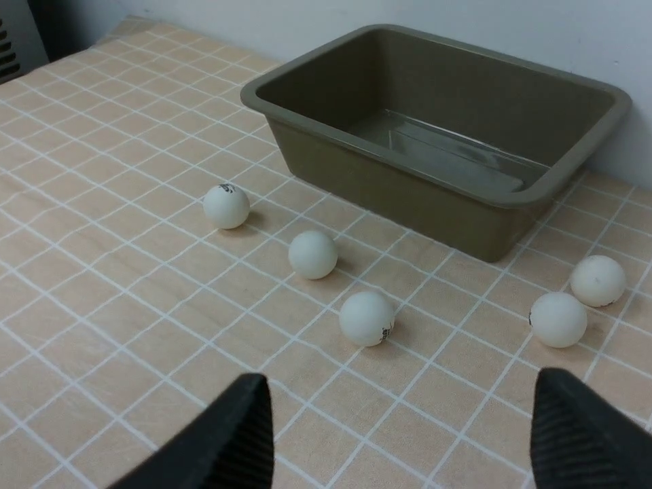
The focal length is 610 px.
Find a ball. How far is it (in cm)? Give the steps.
Pixel: (557, 313)
Edge pixels: (537, 299), (579, 340)
Span in pixels = √((579 − 537)² + (340 − 299)²) = 59 px
Actual span ≈ 4.0 cm
Distance = focal length × actual span / span in pixels = 610 × 4.0 / 59 = 41.4 cm
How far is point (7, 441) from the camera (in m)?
0.393
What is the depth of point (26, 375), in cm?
43.1
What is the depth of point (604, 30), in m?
0.552
